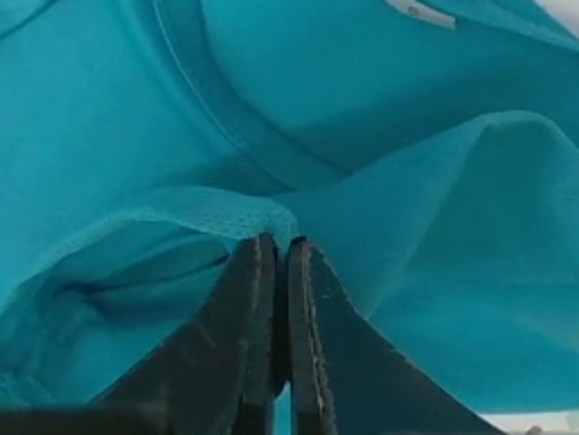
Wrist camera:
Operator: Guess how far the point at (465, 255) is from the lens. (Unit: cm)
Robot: 21.9 cm
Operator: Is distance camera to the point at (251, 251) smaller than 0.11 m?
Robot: No
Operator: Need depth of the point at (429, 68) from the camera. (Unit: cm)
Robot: 24.2 cm
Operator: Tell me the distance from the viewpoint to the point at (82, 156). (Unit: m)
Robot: 0.270 m
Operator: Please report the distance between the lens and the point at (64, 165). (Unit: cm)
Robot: 27.2 cm
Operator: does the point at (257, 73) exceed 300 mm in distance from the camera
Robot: No
